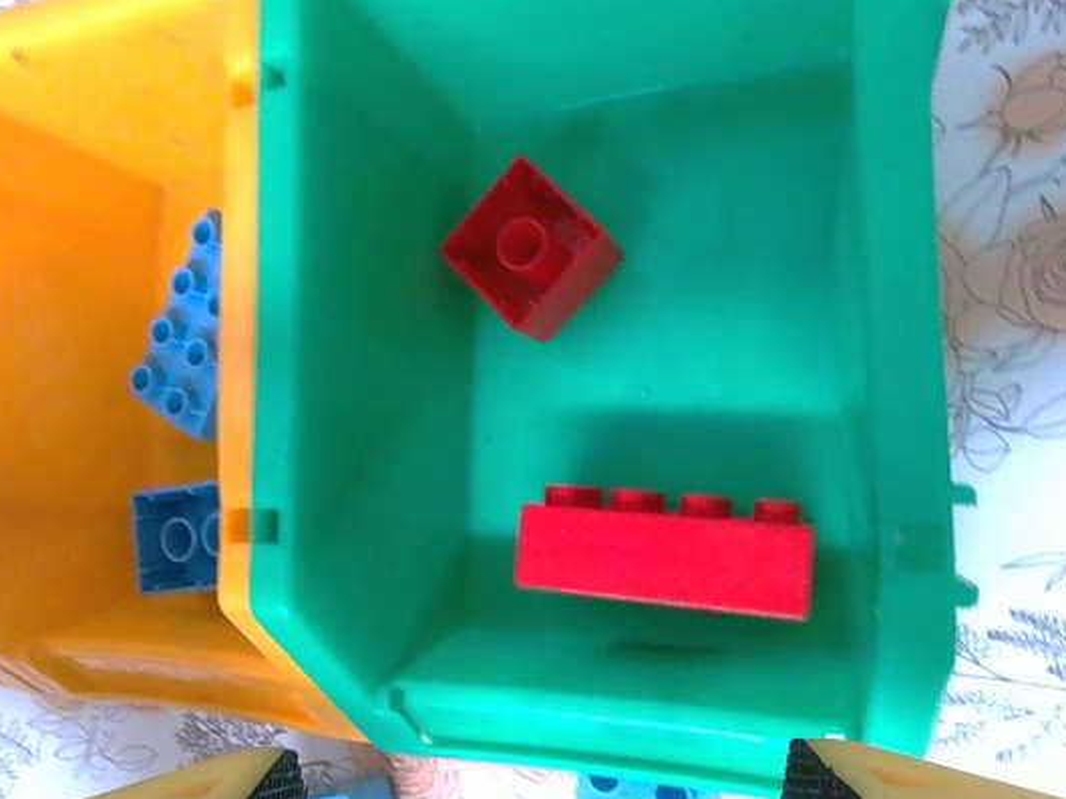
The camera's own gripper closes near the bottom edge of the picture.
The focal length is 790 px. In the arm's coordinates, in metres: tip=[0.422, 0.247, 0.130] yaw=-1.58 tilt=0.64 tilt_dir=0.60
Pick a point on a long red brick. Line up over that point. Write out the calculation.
Long red brick: at (664, 556)
Spot straight below the gripper: (692, 670)
Error right in the image ≈ -0.004 m
Error up in the image ≈ 0.025 m
Image right, in the arm's axes = (cos(yaw), sin(yaw)) = (cos(-1.58), sin(-1.58)) = (-0.009, -1.000)
Image up, in the arm's axes = (-sin(yaw), cos(yaw)) = (1.000, -0.009)
Move = error right × image right + error up × image up = -0.004 × (-0.009, -1.000) + 0.025 × (1.000, -0.009) = (0.025, 0.004) m
New position = tip + move = (0.422, 0.247) + (0.025, 0.004) = (0.447, 0.251) m
Distance to move = √(0.025² + 0.004²) = 0.025 m
Lined up to begin with (within 0.02 m)? 0.025 ≥ 0.02, so no
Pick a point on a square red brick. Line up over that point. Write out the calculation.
Square red brick: at (531, 244)
Spot straight below the gripper: (692, 670)
Error right in the image ≈ -0.038 m
Error up in the image ≈ 0.102 m
Image right, in the arm's axes = (cos(yaw), sin(yaw)) = (cos(-1.58), sin(-1.58)) = (-0.009, -1.000)
Image up, in the arm's axes = (-sin(yaw), cos(yaw)) = (1.000, -0.009)
Move = error right × image right + error up × image up = -0.038 × (-0.009, -1.000) + 0.102 × (1.000, -0.009) = (0.102, 0.037) m
New position = tip + move = (0.422, 0.247) + (0.102, 0.037) = (0.524, 0.284) m
Distance to move = √(0.102² + 0.037²) = 0.109 m
Lined up to begin with (within 0.02 m)? 0.109 ≥ 0.02, so no
